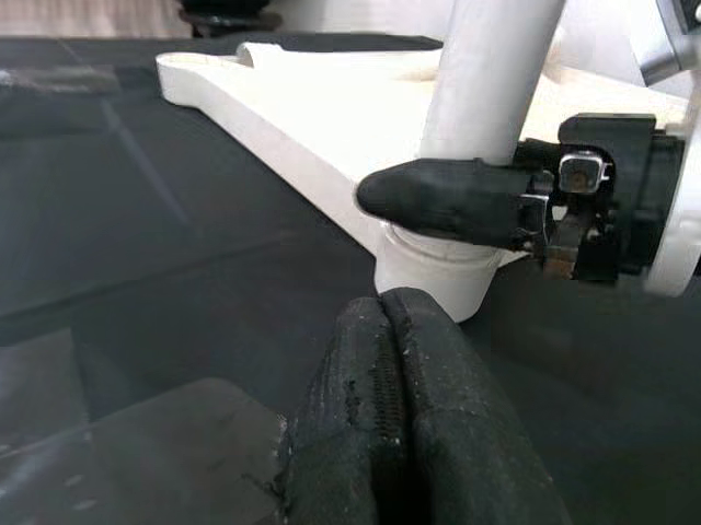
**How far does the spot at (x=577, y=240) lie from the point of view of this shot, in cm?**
14.6 cm

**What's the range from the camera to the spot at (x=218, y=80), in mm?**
383 mm

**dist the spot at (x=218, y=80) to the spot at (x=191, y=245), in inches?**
7.8 in

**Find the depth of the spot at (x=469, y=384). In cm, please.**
6.5 cm

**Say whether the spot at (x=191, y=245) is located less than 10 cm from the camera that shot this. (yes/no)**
No

